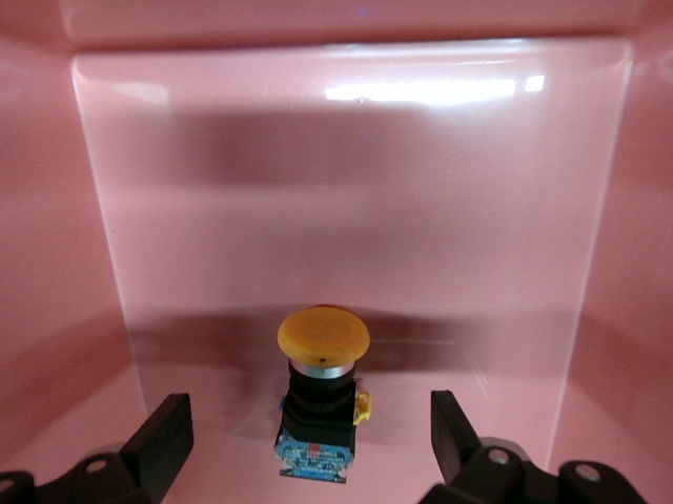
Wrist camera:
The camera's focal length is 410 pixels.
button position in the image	(318, 394)
